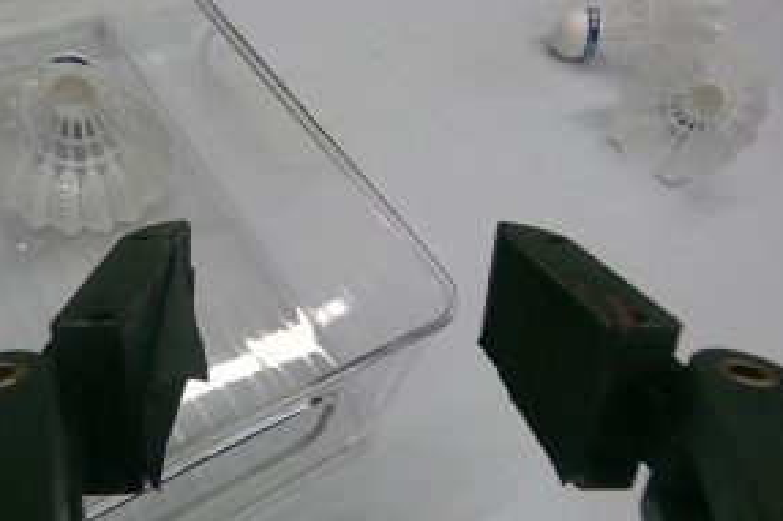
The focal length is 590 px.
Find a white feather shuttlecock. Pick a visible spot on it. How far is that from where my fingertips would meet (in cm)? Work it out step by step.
Where the fingertips would meet: at (338, 280), depth: about 10.8 cm
White feather shuttlecock: at (691, 113), depth: about 28.8 cm
Ahead = object depth - fingertip depth = 28.8 - 10.8 = 18.0 cm
Right of the fingertips: about 18.1 cm
Down from the fingertips: about -9.0 cm
Straight-line distance = sqrt(ahead^2 + right^2 + down^2) = sqrt(18.0^2 + 18.1^2 + (-9.0)^2) = 27.1 cm
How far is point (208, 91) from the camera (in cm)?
28.4
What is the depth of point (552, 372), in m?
0.091
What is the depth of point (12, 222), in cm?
22.5
